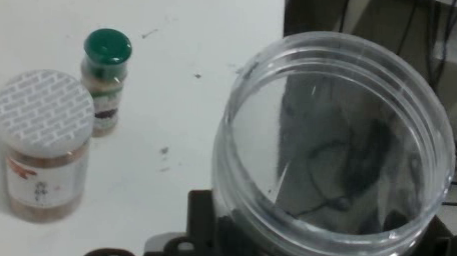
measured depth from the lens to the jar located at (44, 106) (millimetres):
407
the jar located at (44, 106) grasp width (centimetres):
5
